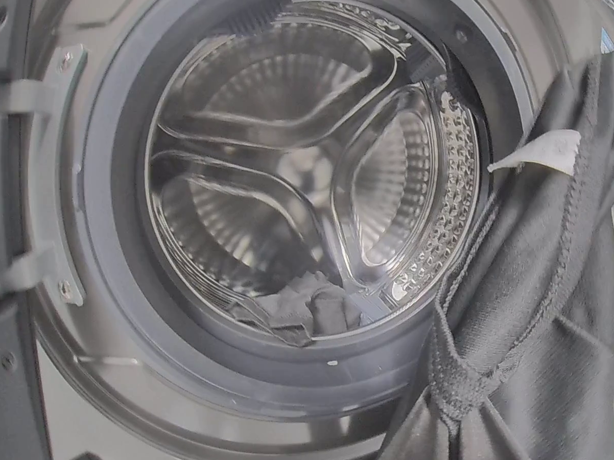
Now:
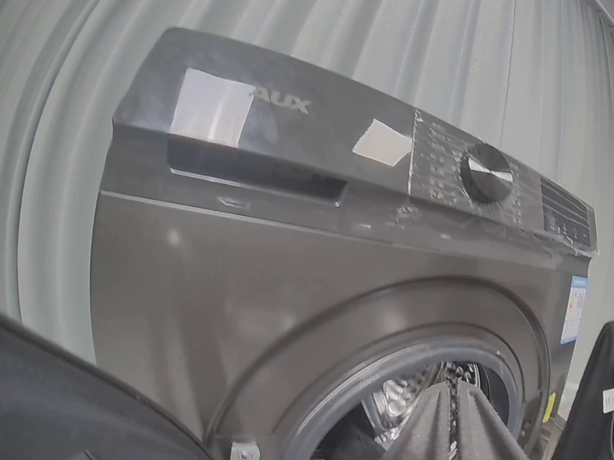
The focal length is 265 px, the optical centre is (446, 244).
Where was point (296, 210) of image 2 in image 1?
out of view
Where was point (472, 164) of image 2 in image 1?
out of view
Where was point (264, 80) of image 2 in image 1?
out of view
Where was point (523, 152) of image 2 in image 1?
hidden
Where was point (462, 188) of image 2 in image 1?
out of view
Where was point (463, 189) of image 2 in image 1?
out of view
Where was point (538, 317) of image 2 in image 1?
[562, 30]
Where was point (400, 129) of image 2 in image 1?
out of view
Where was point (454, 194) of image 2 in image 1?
out of view
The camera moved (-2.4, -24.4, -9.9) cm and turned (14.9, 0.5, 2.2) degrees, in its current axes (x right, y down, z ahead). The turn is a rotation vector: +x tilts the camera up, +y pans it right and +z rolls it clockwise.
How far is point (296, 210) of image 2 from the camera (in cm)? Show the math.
Same point in image 1: out of view, so can't triangulate
Estimated depth ≈ 16.0 cm
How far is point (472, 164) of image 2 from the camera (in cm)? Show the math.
Same point in image 1: out of view, so can't triangulate
Estimated depth ≈ 23.2 cm
